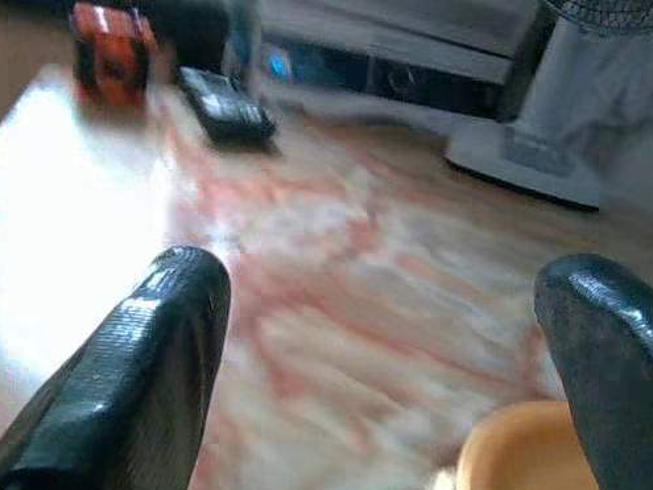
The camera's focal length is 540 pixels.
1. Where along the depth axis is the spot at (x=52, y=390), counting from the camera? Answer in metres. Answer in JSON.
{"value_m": 0.06}
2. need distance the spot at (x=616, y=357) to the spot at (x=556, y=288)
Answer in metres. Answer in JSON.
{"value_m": 0.02}
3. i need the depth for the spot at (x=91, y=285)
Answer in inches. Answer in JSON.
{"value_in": 11}
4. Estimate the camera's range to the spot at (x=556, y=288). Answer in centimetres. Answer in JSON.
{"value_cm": 9}
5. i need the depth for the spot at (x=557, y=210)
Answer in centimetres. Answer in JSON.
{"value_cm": 68}
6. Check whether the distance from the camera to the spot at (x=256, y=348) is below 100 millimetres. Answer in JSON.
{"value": false}
